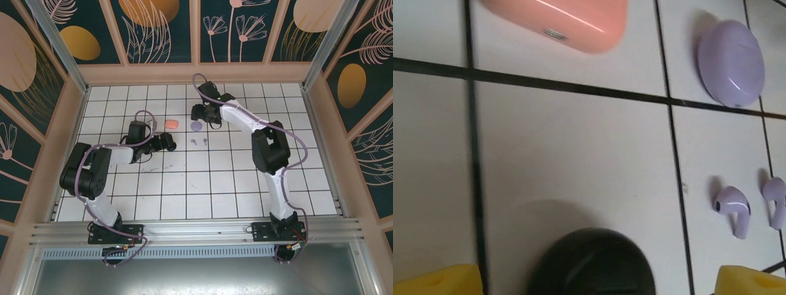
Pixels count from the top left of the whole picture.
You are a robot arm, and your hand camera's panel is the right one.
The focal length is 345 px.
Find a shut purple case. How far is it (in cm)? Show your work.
Position in the image: (731, 60)
Edges: (719, 22), (741, 108)
Span in the image = sqrt((741 - 719)**2 + (108 - 22)**2) = 89 px
Physical span ~ 4.9 cm
Distance = focal length * physical span / span in the image = 345 * 4.9 / 89 = 19.0 cm
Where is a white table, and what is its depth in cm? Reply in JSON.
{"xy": [577, 154], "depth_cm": 13.3}
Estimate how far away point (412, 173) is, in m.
0.097
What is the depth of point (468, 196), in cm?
10.5
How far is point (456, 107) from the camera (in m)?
0.107
